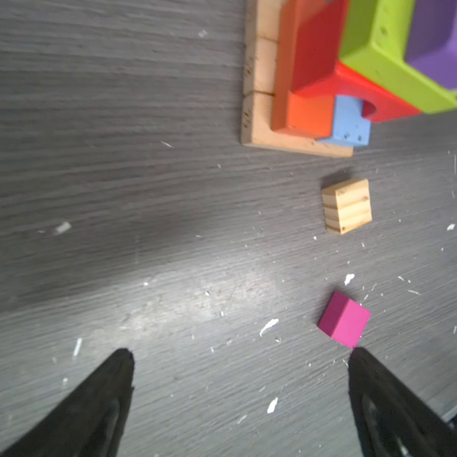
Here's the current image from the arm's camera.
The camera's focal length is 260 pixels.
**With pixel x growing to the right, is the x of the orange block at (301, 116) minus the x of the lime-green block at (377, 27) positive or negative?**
negative

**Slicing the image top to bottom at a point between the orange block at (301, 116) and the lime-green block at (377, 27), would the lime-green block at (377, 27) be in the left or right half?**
right

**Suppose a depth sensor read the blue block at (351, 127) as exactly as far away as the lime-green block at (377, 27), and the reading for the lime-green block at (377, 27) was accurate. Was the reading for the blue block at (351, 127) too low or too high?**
too low

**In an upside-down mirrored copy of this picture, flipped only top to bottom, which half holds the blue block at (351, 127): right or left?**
right

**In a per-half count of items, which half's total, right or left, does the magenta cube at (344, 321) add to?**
right

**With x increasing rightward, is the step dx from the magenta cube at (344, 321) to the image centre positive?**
no

